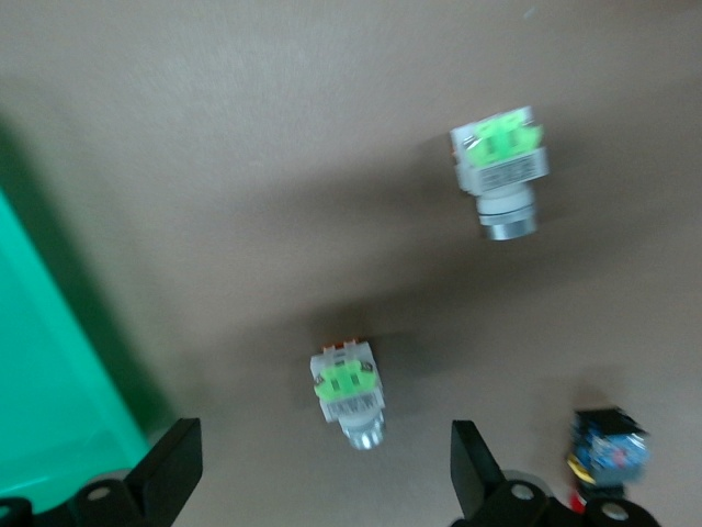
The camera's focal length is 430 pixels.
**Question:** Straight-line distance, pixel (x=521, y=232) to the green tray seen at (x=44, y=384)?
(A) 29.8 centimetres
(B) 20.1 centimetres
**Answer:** (A) 29.8 centimetres

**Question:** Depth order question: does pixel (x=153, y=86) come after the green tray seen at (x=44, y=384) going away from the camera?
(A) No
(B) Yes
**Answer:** (A) No

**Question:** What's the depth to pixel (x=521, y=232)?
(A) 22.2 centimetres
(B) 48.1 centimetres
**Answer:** (A) 22.2 centimetres

